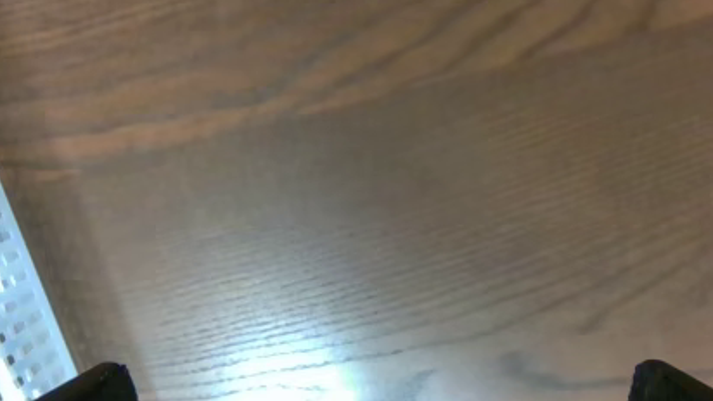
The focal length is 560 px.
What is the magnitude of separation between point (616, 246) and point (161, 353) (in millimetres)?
304

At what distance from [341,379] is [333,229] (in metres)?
0.102

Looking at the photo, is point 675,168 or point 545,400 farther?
point 545,400

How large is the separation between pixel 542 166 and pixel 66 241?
1.009ft

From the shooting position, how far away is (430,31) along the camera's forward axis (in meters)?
0.337

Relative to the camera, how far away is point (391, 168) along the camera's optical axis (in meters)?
0.350

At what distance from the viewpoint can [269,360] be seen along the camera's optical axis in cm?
37.3

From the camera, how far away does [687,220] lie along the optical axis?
346mm

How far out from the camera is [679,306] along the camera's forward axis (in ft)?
1.160

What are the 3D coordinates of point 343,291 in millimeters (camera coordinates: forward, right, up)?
(363, -8, -59)

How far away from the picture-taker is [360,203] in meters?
0.354

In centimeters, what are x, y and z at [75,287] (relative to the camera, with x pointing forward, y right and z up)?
(37.2, -18.4, -5.7)

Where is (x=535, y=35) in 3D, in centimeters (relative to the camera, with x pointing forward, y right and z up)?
(33.4, 10.8, 9.9)

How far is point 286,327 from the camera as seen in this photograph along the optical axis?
369 millimetres

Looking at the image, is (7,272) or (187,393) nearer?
(7,272)

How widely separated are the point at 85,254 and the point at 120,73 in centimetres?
11.9

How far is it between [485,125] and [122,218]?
238 mm

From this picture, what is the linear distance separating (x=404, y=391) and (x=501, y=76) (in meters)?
0.212

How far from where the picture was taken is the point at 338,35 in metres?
0.340

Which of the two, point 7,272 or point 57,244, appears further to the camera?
point 57,244

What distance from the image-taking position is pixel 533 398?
0.368 m
